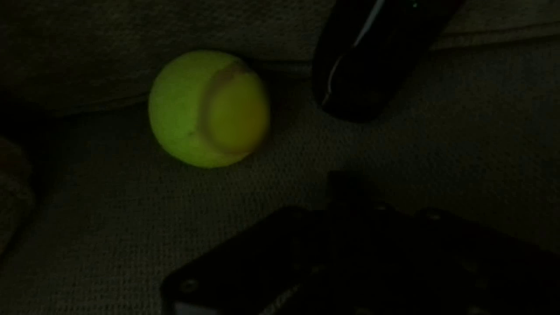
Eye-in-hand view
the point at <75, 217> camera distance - 18 cm
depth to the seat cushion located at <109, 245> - 16 cm
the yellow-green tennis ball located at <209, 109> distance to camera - 15 cm
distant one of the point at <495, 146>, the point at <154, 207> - the point at <154, 207>
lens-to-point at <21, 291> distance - 16 cm
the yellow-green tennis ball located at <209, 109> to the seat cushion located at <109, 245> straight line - 9 cm
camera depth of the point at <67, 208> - 18 cm
